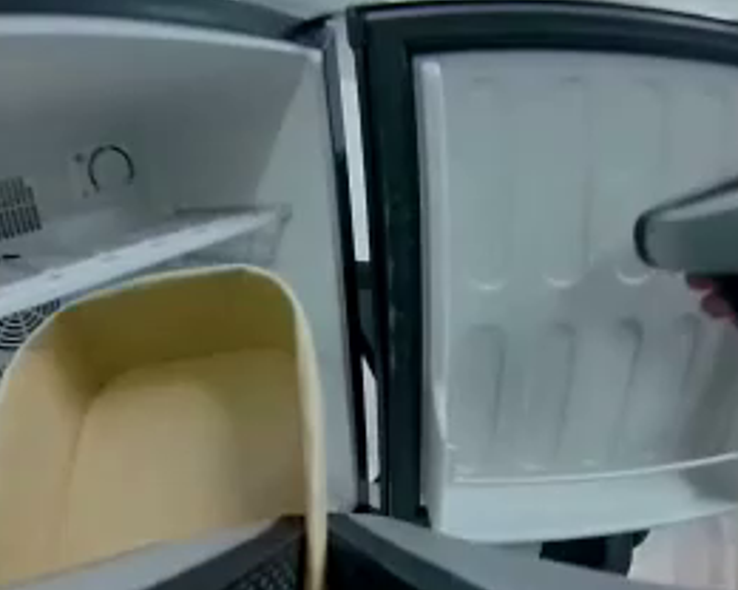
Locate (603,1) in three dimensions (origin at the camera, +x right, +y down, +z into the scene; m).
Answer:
(0.163, -0.199, 0.245)

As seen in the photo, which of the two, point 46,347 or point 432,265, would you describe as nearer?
point 46,347

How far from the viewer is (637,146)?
283 mm

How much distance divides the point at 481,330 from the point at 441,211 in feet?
0.344

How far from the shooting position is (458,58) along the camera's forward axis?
266mm

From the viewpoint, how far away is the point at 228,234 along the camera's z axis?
0.285 m

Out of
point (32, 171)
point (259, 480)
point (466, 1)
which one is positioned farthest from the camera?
point (32, 171)

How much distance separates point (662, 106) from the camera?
0.271 metres

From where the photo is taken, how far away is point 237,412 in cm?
14.5

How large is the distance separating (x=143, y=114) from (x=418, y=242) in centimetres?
27.0

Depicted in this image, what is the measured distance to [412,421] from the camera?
35.0 cm

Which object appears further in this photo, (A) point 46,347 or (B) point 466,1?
(B) point 466,1

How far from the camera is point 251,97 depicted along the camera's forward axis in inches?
11.96

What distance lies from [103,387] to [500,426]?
0.323m

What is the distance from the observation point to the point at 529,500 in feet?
1.192

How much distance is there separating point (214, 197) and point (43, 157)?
0.153 meters

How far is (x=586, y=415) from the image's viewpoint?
362 mm

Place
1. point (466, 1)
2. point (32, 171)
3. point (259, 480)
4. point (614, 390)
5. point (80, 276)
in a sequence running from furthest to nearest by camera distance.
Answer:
point (614, 390) > point (32, 171) > point (466, 1) > point (80, 276) > point (259, 480)

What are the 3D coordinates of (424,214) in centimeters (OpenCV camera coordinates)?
(3.8, -5.6, 29.2)

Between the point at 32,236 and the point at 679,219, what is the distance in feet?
1.418

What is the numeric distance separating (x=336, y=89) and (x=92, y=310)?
0.737 feet

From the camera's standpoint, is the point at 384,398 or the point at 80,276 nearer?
the point at 80,276

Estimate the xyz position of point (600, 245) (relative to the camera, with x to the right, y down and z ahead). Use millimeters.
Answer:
(177, -38, 311)
